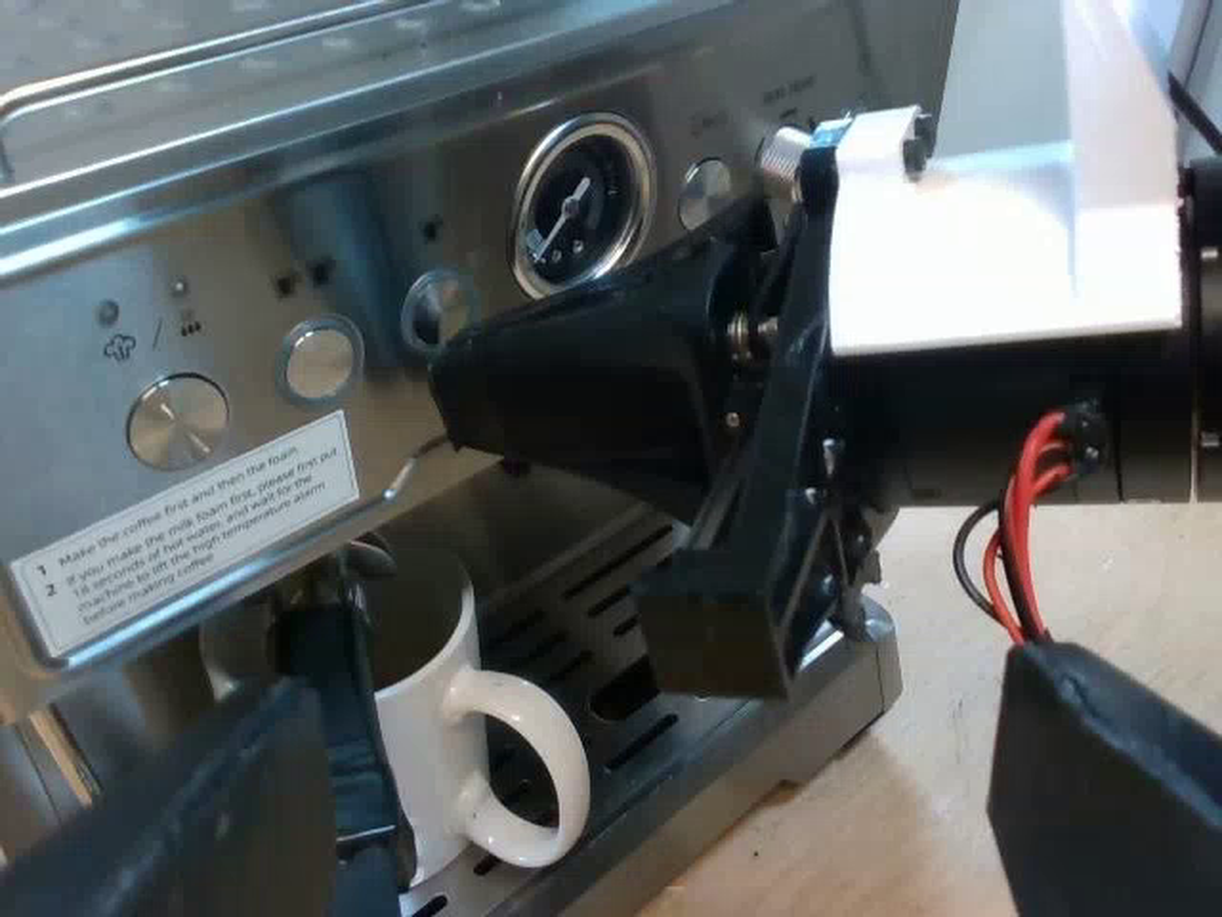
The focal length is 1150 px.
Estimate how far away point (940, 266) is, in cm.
17.8
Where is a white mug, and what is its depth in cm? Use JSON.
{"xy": [430, 682], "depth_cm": 33.5}
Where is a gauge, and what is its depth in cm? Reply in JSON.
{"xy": [587, 190], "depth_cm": 26.8}
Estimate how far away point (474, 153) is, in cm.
23.7
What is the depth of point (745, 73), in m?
0.287
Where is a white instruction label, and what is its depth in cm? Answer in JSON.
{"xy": [111, 572], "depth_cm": 21.9}
